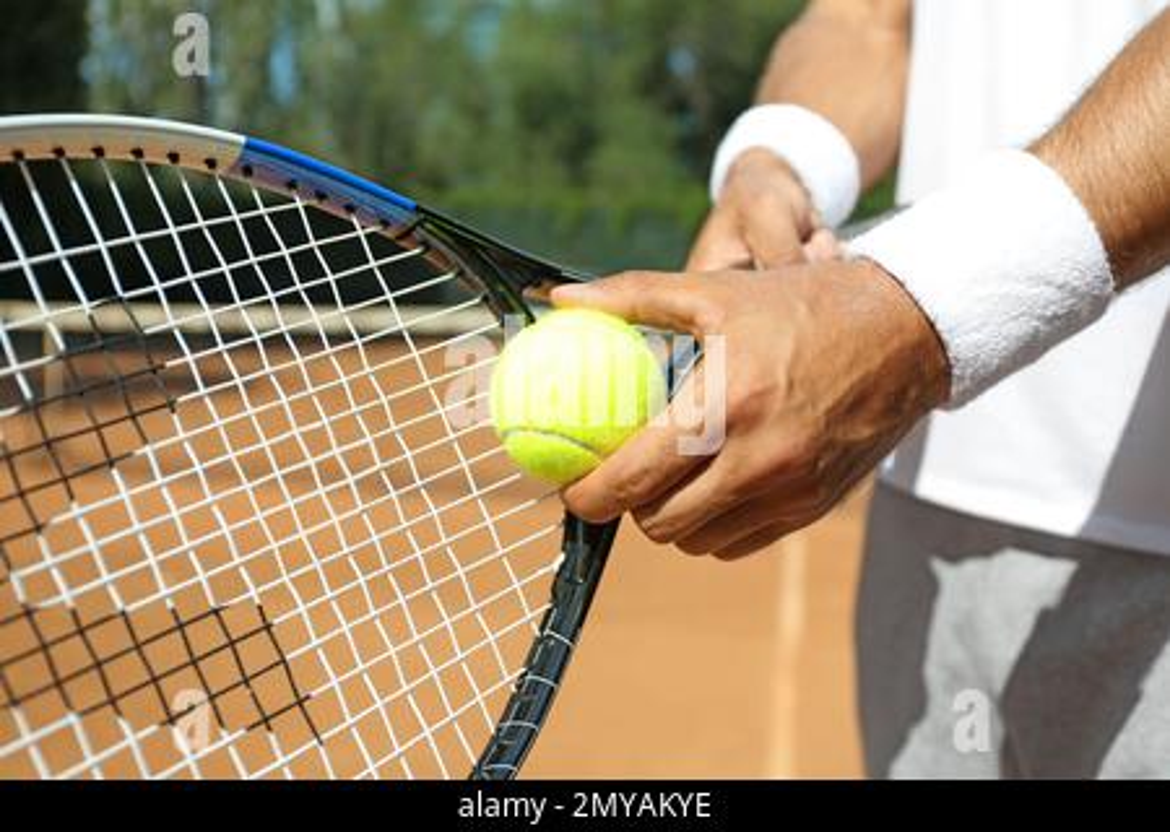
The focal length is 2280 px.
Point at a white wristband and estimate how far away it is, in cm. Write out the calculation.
Pixel: (997, 266)
Endpoints: (851, 250), (1108, 269)
Apparent span = √((1108 - 851)² + (269 - 250)²) = 258 px
True span ≈ 9.3 cm
Distance = focal length × true span / apparent span = 2280 × 9.3 / 258 = 82.2 cm
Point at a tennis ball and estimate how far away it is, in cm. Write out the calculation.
Pixel: (573, 391)
Endpoints: (508, 453), (640, 334)
Apparent span = √((640 - 508)² + (453 - 334)²) = 178 px
True span ≈ 6.7 cm
Distance = focal length × true span / apparent span = 2280 × 6.7 / 178 = 85.8 cm
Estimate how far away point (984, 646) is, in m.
1.042
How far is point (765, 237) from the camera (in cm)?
101.7
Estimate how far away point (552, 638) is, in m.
0.940
